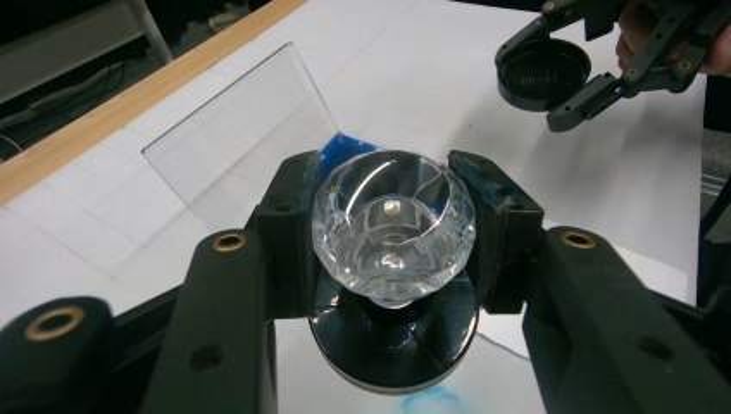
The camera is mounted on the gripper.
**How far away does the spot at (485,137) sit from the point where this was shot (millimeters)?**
333 mm.

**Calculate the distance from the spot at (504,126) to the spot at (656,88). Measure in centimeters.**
13.7 cm.

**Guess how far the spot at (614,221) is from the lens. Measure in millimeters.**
266 mm.

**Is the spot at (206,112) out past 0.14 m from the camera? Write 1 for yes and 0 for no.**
1

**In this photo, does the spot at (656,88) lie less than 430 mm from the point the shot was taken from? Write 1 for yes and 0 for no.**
1

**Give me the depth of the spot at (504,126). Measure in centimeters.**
34.1 cm.

